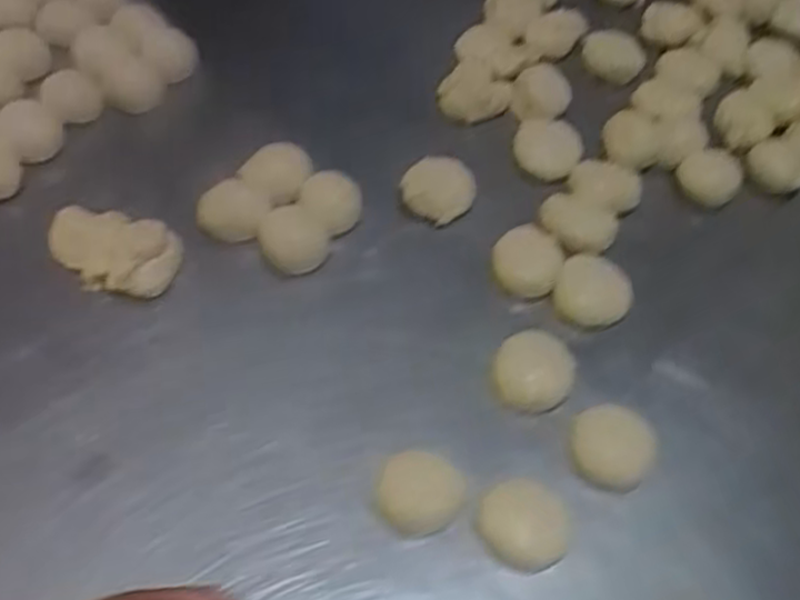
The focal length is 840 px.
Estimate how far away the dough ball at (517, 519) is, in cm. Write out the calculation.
Opposite edges: (524, 478), (524, 571)
True size ≈ 5.2 cm
Apparent size = 571 - 478 = 93 px
Distance = focal length · true size / apparent size = 840 · 5.2 / 93 = 47.0 cm
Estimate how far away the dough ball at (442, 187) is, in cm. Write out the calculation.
Opposite edges: (399, 188), (476, 188)
True size ≈ 5.5 cm
Apparent size = 476 - 399 = 77 px
Distance = focal length · true size / apparent size = 840 · 5.5 / 77 = 60.0 cm
